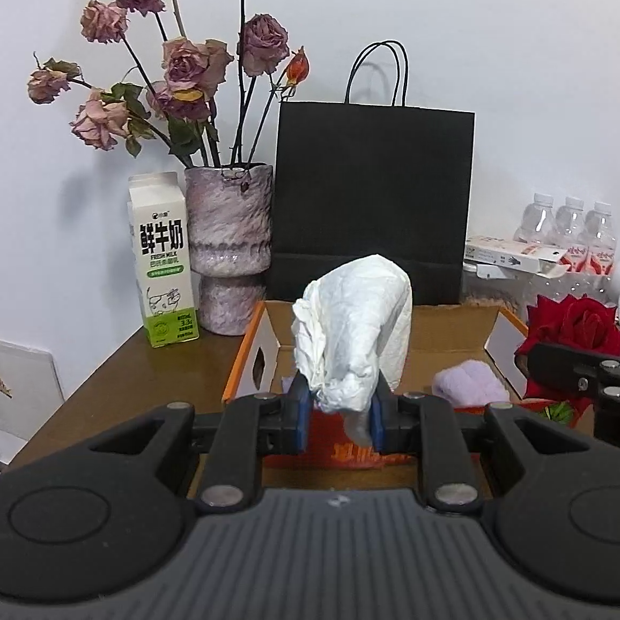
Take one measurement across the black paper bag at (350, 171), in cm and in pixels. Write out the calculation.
Physical size: about 24.8 cm
Opposite edges: (276, 166), (469, 180)
Apparent size = sqrt((469 - 276)^2 + (180 - 166)^2) = 194 px
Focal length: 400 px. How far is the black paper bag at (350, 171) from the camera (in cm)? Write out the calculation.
Distance from the camera = focal length * physical size / apparent size = 400 * 24.8 / 194 = 51.1 cm
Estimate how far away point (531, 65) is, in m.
0.53
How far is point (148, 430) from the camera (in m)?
0.08
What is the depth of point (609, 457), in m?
0.06
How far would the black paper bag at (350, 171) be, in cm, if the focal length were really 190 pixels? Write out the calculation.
Distance from the camera = focal length * physical size / apparent size = 190 * 24.8 / 194 = 24.3 cm
